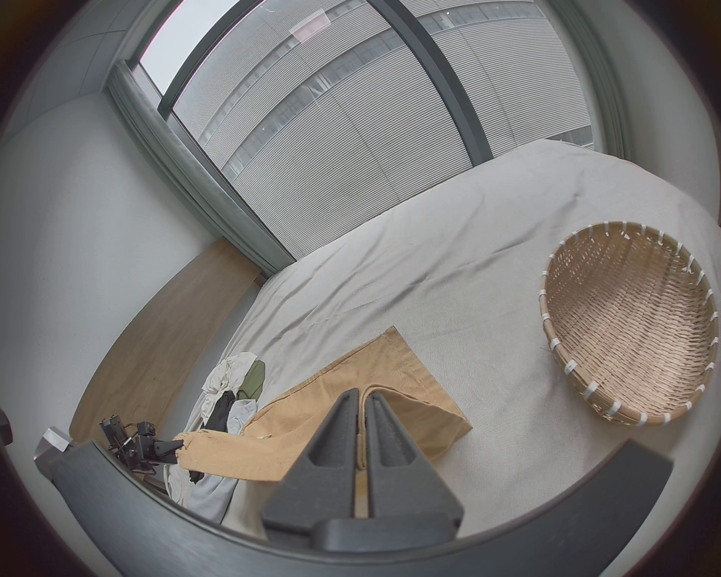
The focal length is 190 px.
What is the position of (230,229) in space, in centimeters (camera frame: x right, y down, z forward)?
(-88.3, -41.1, 114.2)

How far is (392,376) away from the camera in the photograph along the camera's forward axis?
30.8 centimetres

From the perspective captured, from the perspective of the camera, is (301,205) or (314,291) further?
(301,205)

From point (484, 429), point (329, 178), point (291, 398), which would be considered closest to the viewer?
point (484, 429)

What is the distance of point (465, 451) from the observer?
0.573 ft

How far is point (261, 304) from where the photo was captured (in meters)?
1.051

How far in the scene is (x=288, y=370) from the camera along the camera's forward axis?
0.494 m

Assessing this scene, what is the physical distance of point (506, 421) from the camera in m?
0.171

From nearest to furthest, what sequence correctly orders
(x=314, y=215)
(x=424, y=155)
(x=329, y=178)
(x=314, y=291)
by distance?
(x=314, y=291)
(x=424, y=155)
(x=329, y=178)
(x=314, y=215)

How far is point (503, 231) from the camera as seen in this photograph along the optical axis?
0.389 m

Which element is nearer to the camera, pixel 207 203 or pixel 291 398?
pixel 291 398

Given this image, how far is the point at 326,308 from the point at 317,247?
0.852 m

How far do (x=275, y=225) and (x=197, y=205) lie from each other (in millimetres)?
577

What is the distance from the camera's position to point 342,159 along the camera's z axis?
963mm

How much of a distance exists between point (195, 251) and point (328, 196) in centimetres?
96.3

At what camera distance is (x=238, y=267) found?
48.16 inches

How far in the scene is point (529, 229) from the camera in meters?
0.340

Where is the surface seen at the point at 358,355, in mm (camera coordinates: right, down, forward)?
(-3, 135, 390)

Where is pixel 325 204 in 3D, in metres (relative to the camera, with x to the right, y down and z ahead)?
(-0.213, -0.530, 1.144)

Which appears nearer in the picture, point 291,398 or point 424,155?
point 291,398

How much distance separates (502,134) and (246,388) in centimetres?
152.6

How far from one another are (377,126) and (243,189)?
3.113 feet

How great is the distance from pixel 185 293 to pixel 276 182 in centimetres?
86.6
